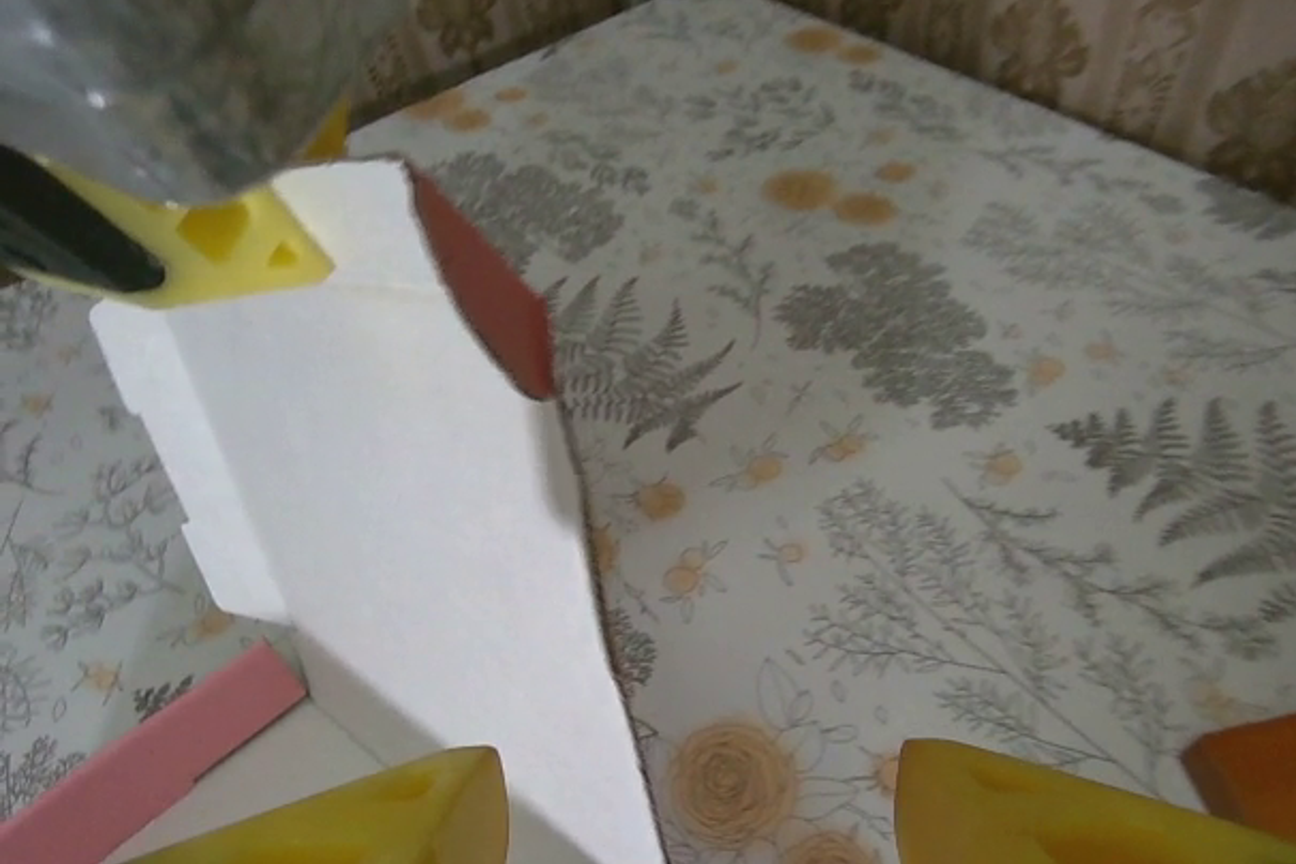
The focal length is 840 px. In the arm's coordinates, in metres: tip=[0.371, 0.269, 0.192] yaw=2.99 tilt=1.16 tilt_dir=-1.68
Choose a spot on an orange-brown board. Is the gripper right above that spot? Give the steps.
Orange-brown board: at (1284, 777)
Where the gripper would land: below the image
Gap right in the image ≈ 0.152 m
Gap up in the image ≈ 0.051 m
Image right, in the arm's axes = (cos(yaw), sin(yaw)) = (cos(2.99), sin(2.99)) = (-0.989, 0.151)
Image up, in the arm's axes = (-sin(yaw), cos(yaw)) = (-0.151, -0.989)
Move = gap right * image right + gap up * image up = 0.152 * (-0.989, 0.151) + 0.051 * (-0.151, -0.989) = (-0.158, -0.027) m
New position = tip + move = (0.371, 0.269) + (-0.158, -0.027) = (0.213, 0.242) m
Distance to move = sqrt((-0.158)^2 + (-0.027)^2) = 0.160 m
Lined up (within 0.02 m)? 0.160 >= 0.02, so no
